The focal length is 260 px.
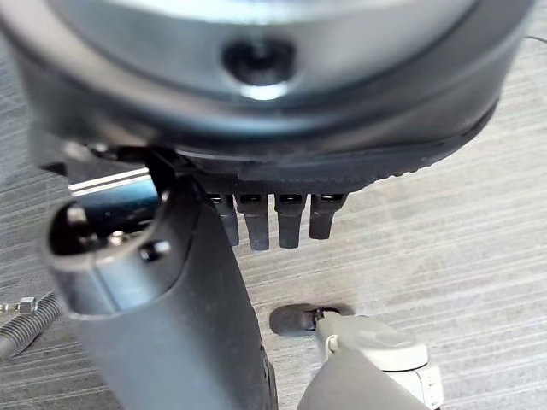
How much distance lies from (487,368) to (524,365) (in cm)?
6.9

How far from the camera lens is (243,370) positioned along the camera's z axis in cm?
6.9

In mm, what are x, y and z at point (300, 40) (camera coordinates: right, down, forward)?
(5, -30, 44)

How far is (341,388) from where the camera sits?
0.203m

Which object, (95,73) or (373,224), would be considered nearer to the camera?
(95,73)

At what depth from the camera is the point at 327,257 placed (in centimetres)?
60.1

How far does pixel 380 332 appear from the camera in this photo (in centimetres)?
33.0

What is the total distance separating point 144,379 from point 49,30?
0.064 meters

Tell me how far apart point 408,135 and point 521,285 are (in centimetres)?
67.5

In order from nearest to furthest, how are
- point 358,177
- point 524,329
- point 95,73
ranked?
point 95,73
point 358,177
point 524,329

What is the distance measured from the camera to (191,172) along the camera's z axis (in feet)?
0.226

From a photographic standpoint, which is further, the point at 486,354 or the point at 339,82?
the point at 486,354

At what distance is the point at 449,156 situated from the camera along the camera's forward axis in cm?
58.1

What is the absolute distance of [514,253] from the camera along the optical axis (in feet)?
1.730

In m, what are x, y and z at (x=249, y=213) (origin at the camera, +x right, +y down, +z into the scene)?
(-0.012, 0.000, 0.133)

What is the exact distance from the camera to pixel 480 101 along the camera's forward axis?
6.0 centimetres

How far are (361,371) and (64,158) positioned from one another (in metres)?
0.264

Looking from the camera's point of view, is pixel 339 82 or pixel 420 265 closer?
pixel 339 82

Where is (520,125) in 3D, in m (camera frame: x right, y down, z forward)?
(0.544, -0.196, 0.561)

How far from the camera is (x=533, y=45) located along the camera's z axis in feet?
1.898

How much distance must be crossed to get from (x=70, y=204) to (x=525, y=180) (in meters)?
0.760

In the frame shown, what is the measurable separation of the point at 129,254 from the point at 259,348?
57 mm

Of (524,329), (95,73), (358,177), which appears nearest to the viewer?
(95,73)
